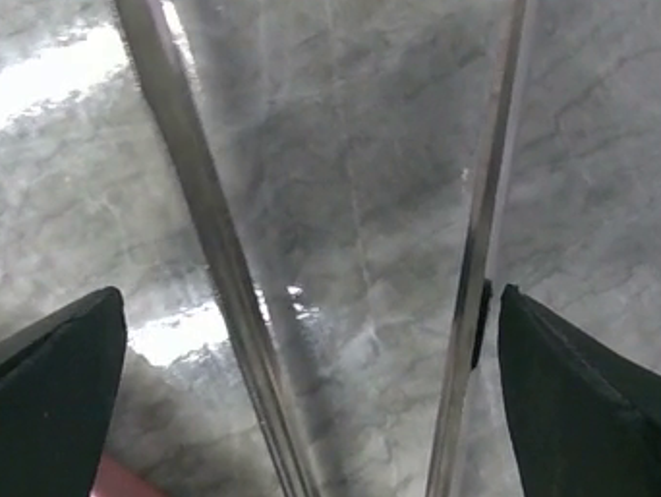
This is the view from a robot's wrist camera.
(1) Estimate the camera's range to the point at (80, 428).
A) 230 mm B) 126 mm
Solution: B
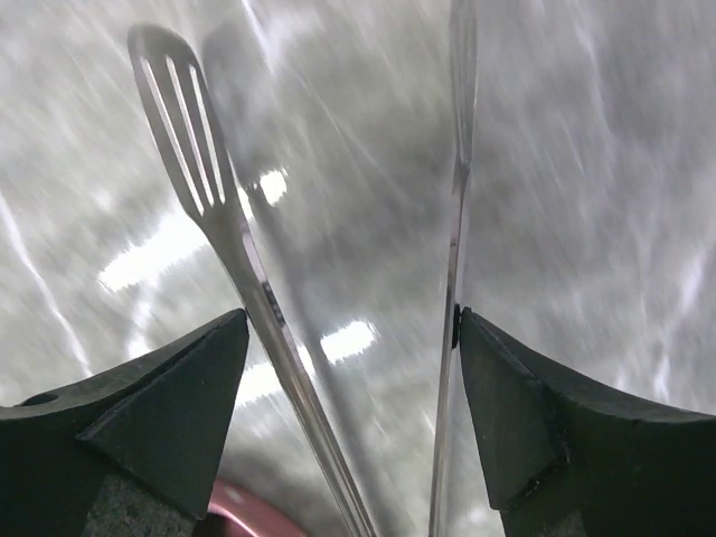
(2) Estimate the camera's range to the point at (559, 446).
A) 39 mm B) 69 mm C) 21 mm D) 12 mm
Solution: B
